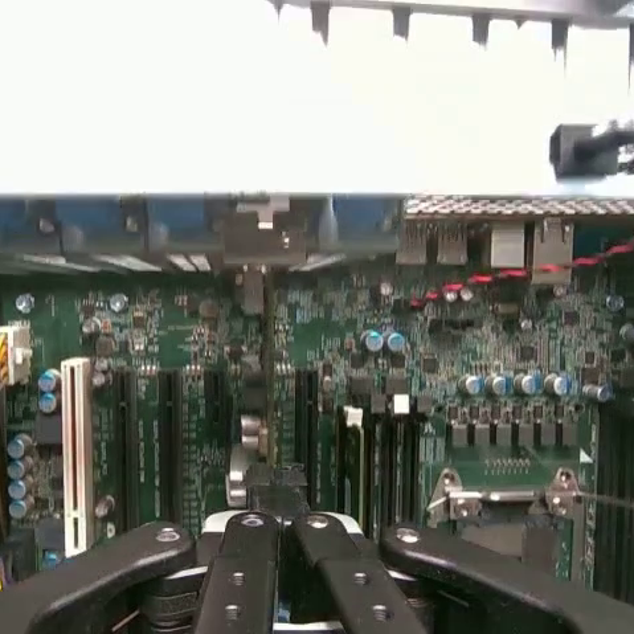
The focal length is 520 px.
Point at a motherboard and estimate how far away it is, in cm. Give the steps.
Position in the image: (441, 409)
Edge pixels: (5, 403), (599, 419)
Apparent size = √((599 - 5)² + (419 - 403)²) = 594 px
Real size ≈ 27.6 cm
Depth = focal length × real size / apparent size = 520 × 27.6 / 594 = 24.2 cm
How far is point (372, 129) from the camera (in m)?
0.085
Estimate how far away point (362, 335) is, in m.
0.238
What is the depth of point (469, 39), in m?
0.253
